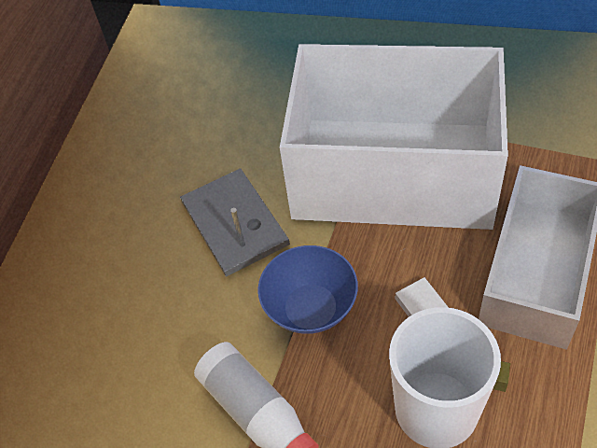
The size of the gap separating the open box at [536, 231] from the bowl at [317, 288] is 0.11 metres.
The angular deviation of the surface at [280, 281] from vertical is 32 deg.
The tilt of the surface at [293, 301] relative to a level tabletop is 0 deg.
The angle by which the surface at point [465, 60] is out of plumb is 0 deg.
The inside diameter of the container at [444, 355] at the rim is 0.07 metres.
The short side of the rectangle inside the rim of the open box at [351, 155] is 0.13 metres.
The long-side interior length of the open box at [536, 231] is 0.14 metres.
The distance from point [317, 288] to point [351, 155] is 0.13 metres.
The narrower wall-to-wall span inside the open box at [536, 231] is 0.07 metres.
